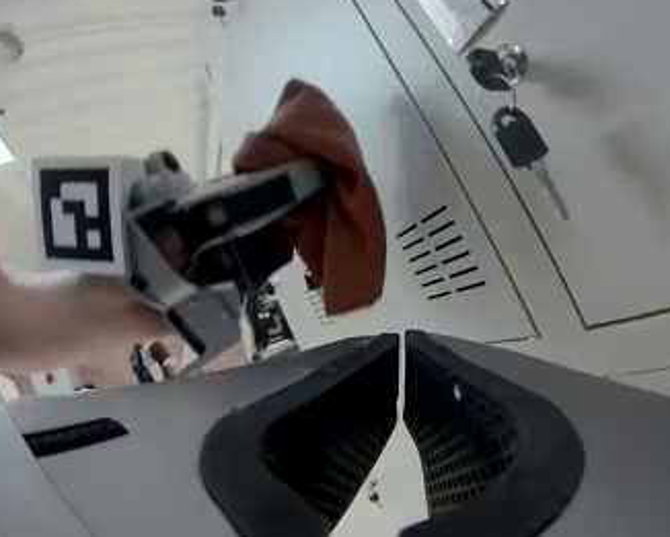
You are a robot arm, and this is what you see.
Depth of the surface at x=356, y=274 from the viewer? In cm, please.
approximately 20.1 centimeters
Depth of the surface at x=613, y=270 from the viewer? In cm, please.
approximately 11.3 centimeters
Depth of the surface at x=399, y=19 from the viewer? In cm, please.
approximately 15.5 centimeters
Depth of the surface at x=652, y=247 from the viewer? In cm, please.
approximately 9.3 centimeters
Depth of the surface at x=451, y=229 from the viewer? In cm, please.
approximately 19.5 centimeters
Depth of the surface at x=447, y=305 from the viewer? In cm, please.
approximately 23.0 centimeters
